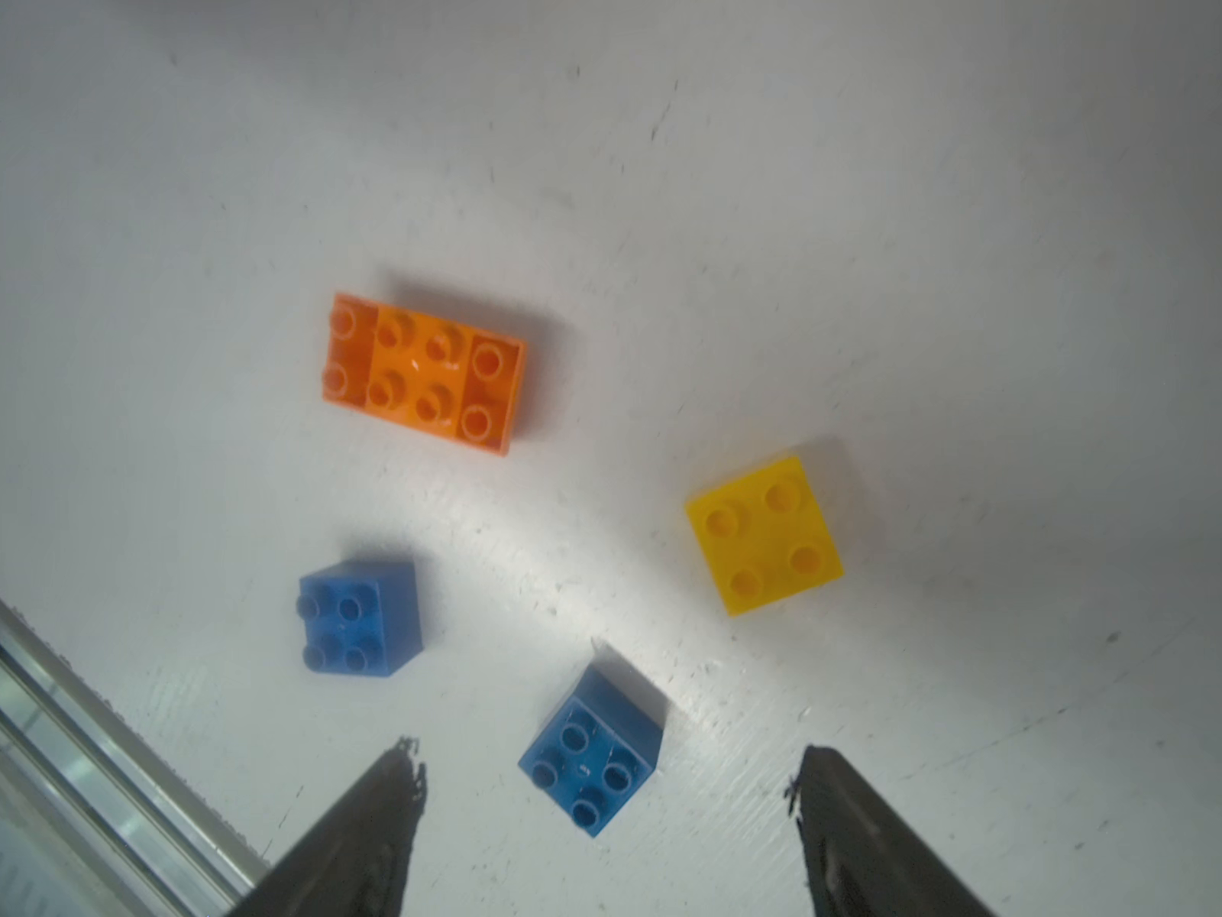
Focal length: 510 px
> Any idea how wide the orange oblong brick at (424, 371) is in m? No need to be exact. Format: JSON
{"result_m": 0.03}
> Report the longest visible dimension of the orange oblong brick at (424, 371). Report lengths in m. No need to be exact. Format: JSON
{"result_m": 0.06}
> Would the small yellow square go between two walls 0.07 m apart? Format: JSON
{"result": true}
